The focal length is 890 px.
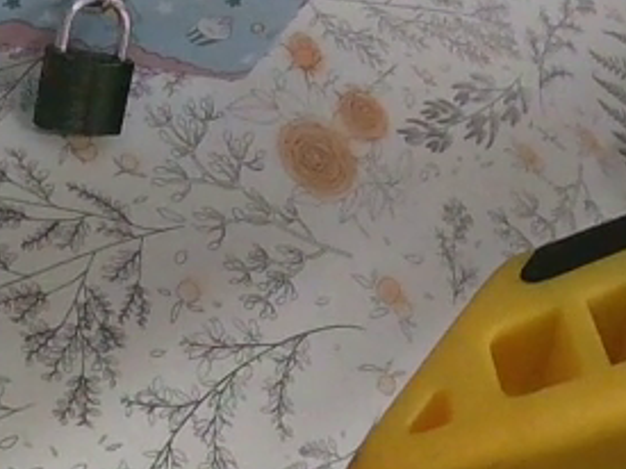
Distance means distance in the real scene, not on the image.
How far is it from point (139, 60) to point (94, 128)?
0.160ft

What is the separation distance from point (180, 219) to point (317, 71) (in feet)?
0.379

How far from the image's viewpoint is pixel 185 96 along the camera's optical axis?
0.365 meters

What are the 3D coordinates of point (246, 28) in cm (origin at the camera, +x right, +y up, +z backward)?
(-2.6, 8.0, -35.1)

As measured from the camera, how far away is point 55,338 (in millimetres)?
288

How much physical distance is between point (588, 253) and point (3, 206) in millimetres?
232

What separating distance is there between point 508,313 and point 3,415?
201 mm

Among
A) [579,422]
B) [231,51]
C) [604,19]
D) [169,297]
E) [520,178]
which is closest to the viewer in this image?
[579,422]

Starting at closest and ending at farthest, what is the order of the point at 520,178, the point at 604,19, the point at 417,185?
the point at 417,185 → the point at 520,178 → the point at 604,19

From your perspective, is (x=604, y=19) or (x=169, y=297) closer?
(x=169, y=297)

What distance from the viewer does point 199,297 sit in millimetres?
326

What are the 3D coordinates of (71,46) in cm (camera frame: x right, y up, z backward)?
(-8.8, 6.8, -32.2)

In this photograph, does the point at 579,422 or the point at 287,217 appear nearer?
the point at 579,422

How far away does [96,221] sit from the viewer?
31.6 centimetres

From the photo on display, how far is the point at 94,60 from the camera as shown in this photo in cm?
31.1

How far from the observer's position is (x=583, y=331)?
0.109 m

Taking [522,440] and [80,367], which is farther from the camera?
[80,367]

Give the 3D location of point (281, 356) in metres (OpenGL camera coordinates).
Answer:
(-0.012, -0.046, -0.334)

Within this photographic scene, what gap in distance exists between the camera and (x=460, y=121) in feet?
1.491

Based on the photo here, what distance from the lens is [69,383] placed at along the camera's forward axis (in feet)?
0.932

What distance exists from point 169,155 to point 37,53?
63 mm

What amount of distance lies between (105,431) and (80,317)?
0.131 ft

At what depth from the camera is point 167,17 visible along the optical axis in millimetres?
334
